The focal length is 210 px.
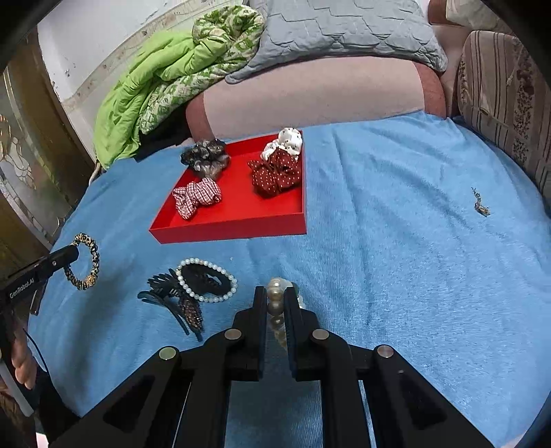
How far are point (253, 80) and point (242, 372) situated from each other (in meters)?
0.613

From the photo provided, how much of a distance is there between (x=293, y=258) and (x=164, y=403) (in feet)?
0.665

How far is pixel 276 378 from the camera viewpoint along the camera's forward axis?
154 millimetres

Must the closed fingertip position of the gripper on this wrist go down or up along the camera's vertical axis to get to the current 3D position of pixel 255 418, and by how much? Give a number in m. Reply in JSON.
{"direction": "down", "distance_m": 0.116}

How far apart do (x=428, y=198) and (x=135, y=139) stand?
88.6 centimetres

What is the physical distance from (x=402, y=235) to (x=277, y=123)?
45.1 centimetres

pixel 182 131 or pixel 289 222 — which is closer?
pixel 289 222

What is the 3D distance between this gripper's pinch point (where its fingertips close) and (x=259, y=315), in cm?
3.7

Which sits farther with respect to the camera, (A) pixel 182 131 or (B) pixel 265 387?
(A) pixel 182 131

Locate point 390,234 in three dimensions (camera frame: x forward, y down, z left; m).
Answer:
(0.221, -0.003, -0.138)

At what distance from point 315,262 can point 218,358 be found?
17.6 cm

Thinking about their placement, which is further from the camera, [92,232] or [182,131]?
[182,131]

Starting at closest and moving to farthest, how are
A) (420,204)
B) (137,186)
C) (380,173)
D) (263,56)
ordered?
(420,204), (380,173), (263,56), (137,186)

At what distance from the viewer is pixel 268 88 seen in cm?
45.6

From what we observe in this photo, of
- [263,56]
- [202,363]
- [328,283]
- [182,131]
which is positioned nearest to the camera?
[202,363]

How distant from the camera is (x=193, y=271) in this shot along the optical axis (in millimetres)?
212

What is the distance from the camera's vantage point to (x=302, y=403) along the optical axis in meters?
0.133

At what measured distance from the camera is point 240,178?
37.0 centimetres

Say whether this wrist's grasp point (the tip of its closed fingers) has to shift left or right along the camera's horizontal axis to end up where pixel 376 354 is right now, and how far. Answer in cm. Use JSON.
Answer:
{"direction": "right", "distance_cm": 3.8}

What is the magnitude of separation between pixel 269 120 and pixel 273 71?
5.72 inches

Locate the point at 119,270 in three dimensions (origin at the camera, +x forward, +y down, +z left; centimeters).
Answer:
(29.4, 5.7, 26.4)

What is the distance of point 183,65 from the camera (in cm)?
43.3

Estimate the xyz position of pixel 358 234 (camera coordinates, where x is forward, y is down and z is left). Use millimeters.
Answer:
(235, -4, -102)

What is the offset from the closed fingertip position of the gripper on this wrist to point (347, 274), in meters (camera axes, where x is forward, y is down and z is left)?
(0.076, 0.001, -0.077)

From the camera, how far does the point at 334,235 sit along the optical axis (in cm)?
24.3

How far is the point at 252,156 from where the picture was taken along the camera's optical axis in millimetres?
412

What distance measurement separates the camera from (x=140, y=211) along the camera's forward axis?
39.7 cm
